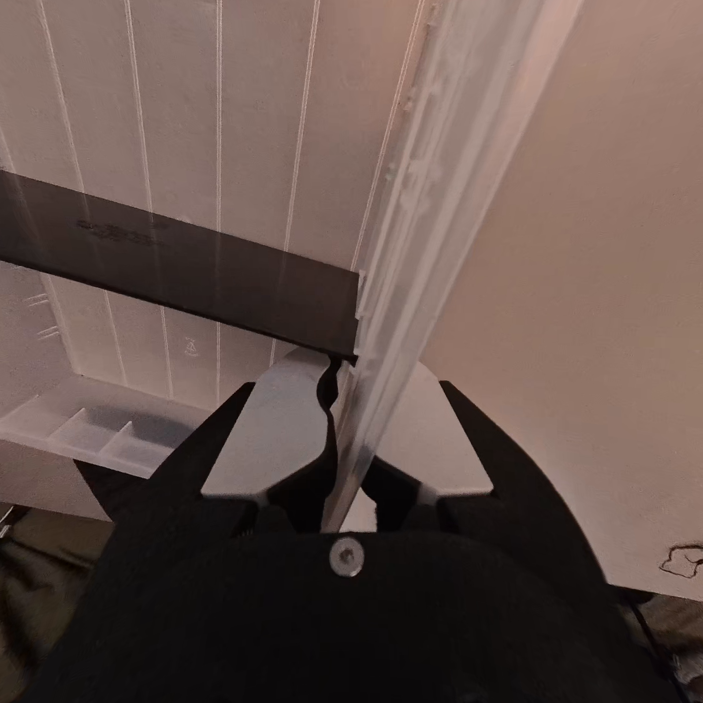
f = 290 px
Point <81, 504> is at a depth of 0.329 m.
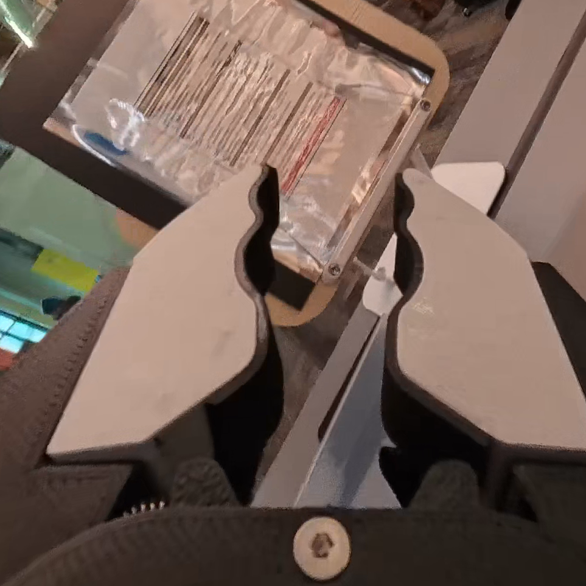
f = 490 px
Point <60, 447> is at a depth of 0.071 m.
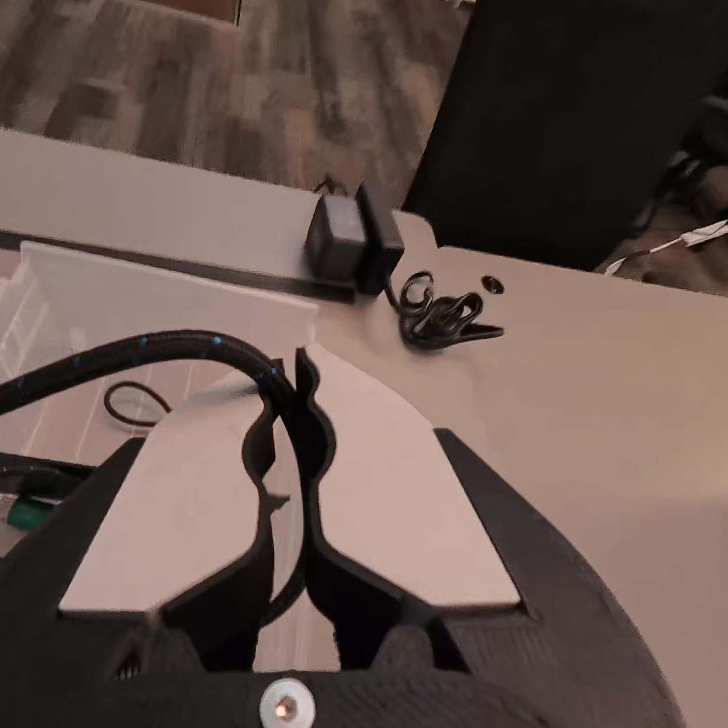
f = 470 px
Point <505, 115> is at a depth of 0.732 m.
